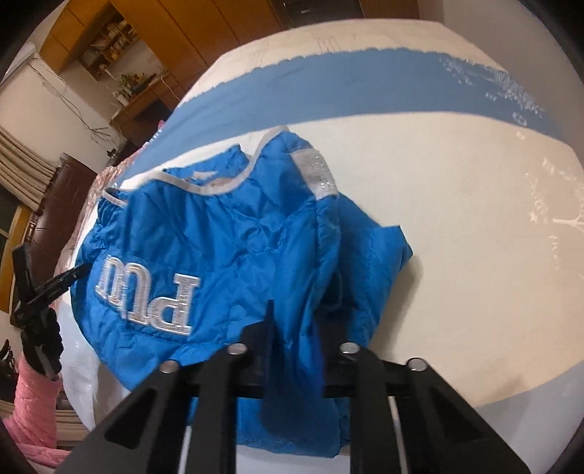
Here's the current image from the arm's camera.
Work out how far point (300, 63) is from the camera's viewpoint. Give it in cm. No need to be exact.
38
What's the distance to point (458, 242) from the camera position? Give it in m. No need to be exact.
0.16
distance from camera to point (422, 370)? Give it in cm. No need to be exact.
6
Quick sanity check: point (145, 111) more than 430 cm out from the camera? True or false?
False
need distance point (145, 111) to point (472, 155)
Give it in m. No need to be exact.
2.79
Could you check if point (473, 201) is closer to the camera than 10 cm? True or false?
False
